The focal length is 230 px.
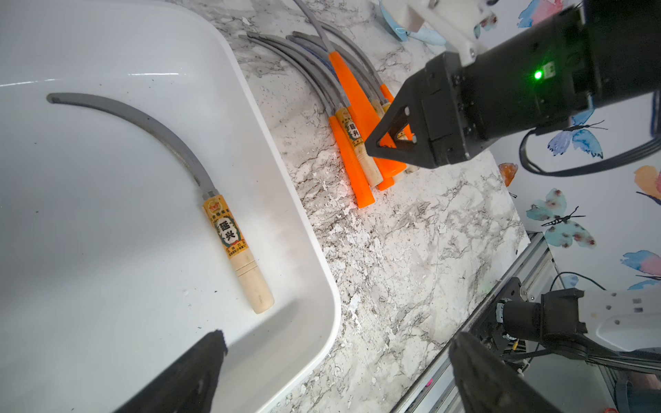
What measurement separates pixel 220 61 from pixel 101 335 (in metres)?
0.266

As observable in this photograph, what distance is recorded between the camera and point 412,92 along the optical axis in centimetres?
16.5

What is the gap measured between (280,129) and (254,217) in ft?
0.412

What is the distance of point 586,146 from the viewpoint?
51.7cm

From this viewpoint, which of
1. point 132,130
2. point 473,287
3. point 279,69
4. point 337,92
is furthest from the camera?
point 473,287

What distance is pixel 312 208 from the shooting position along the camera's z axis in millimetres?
327

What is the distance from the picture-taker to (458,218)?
480mm

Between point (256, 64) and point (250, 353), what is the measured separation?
35.0cm

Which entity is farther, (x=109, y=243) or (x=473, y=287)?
(x=473, y=287)

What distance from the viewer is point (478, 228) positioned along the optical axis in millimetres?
506

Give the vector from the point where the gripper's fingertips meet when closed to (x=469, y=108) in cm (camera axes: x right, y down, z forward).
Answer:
(9.4, -11.5, 6.3)

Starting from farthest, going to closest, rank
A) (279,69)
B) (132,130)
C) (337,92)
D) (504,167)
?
(504,167) → (337,92) → (279,69) → (132,130)

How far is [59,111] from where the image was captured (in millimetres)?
218

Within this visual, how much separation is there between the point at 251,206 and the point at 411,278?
0.276 meters

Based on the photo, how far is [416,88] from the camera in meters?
0.162

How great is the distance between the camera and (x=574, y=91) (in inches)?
4.75

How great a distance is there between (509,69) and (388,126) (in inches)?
3.36

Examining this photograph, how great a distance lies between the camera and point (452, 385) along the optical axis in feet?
0.269

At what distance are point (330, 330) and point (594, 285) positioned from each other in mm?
748

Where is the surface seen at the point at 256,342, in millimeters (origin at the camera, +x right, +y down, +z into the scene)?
(-84, 138, 255)

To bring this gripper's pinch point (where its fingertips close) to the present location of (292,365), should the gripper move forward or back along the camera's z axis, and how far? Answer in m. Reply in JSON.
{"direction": "forward", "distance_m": 0.124}

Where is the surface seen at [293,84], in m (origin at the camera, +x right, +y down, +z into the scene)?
(-0.059, -0.180, 0.355)

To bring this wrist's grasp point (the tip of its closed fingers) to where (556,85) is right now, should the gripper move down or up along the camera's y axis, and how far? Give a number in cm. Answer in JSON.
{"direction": "up", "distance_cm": 11.3}

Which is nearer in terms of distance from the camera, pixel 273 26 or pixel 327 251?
pixel 327 251

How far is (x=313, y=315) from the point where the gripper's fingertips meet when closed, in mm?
186

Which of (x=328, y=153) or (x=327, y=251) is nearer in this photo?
(x=327, y=251)

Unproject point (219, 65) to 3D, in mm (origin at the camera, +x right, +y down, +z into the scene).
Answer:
(-122, -145, 249)
